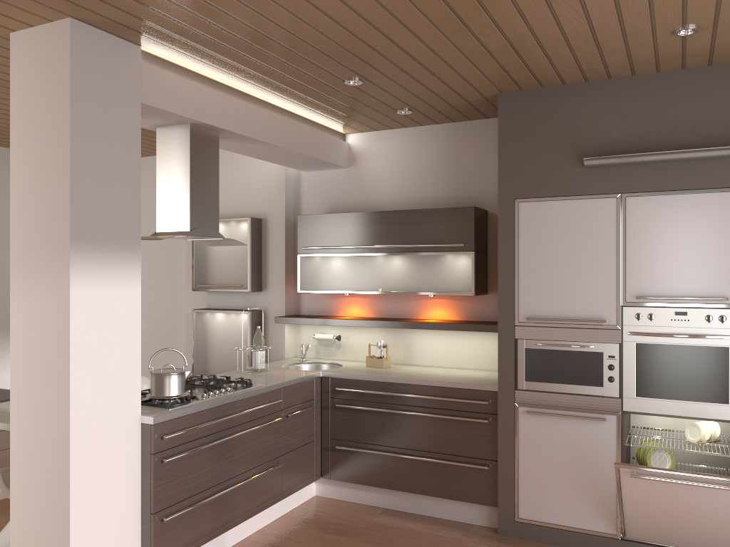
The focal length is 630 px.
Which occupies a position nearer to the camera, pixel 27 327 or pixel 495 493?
pixel 27 327

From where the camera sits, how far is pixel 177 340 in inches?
228

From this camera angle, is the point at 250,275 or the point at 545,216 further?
the point at 250,275

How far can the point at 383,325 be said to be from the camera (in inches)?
178

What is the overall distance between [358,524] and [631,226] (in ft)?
8.06

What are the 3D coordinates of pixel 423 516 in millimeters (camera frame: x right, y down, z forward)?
(386, 1599, 4151)

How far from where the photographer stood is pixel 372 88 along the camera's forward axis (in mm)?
3766

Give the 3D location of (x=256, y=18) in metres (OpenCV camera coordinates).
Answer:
(-0.47, -1.10, 2.73)

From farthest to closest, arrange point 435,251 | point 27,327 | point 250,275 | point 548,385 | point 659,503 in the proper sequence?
1. point 250,275
2. point 435,251
3. point 548,385
4. point 659,503
5. point 27,327

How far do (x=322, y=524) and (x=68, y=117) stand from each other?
110 inches

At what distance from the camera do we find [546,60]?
10.7ft

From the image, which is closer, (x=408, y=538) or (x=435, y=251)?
(x=408, y=538)

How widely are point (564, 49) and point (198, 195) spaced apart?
2074 mm

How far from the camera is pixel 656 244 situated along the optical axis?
3.47 metres

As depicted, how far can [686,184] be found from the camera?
3399mm

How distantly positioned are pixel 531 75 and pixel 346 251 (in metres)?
1.82

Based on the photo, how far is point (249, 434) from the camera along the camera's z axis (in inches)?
146

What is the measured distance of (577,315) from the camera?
3.66 m

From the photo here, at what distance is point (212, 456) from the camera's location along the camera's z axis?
11.2 feet

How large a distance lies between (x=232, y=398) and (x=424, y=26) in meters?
2.21

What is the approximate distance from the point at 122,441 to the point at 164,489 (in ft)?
1.12

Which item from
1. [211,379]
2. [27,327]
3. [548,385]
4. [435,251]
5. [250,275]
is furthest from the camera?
[250,275]

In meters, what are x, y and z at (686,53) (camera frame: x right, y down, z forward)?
(1.60, -1.10, 3.16)
